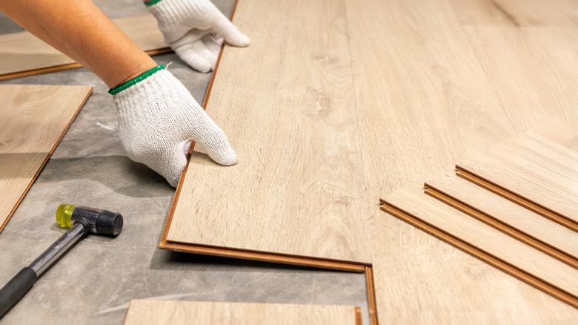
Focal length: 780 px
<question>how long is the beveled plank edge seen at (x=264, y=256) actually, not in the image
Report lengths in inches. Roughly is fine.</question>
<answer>It measures roughly 8 inches.</answer>
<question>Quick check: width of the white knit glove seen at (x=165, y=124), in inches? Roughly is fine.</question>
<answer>4 inches, roughly.</answer>
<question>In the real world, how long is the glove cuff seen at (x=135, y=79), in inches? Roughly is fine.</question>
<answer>Estimated 3 inches.</answer>
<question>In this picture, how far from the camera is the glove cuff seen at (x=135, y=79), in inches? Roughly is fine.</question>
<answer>It's about 35 inches away.</answer>
